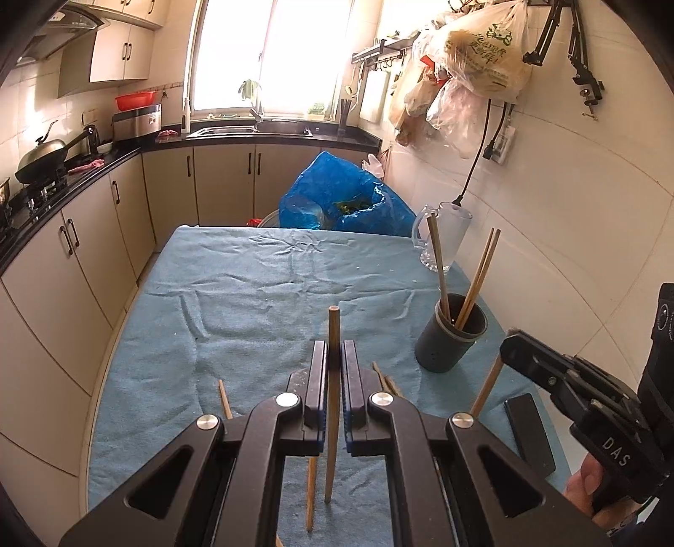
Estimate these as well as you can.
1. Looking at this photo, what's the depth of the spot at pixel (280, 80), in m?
1.464
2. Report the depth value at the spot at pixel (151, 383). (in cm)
26.0
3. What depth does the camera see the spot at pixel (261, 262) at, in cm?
49.4
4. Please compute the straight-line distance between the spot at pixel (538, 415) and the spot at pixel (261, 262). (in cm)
59.2
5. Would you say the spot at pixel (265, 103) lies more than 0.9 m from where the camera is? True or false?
True
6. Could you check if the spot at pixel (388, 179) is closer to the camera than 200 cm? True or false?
True
